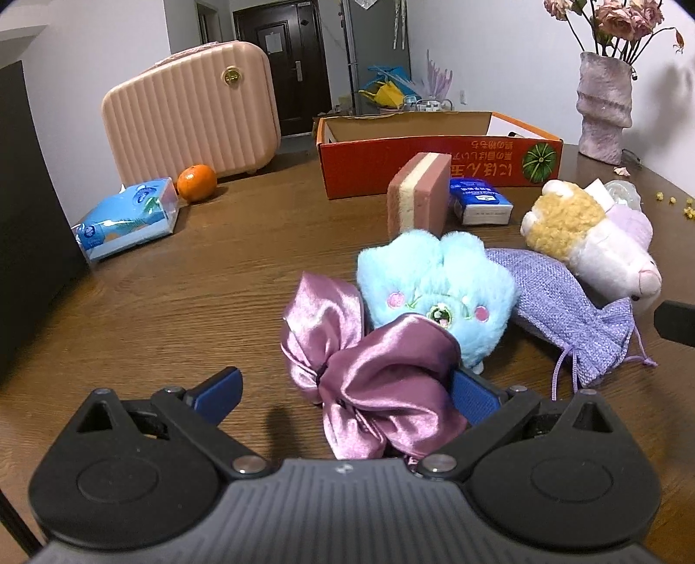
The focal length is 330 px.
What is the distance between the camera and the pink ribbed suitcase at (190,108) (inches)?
approx. 16.4 in
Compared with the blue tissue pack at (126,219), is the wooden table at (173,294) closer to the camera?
yep
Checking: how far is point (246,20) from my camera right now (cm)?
approx. 316.0 cm
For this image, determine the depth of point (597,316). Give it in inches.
approx. 5.8 in
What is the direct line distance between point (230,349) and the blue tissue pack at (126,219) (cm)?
approx. 26.2 cm
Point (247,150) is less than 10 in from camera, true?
nope
